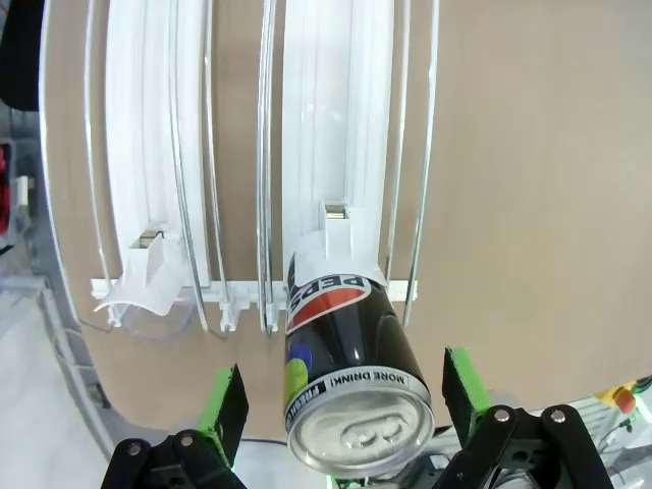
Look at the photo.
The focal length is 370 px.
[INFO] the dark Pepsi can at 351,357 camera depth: 12.7cm
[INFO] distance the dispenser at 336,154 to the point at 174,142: 10.2cm
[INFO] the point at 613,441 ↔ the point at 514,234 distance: 80.9cm
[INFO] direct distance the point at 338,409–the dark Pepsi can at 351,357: 1.9cm
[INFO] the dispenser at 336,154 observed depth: 22.1cm
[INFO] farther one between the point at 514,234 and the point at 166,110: The point at 514,234
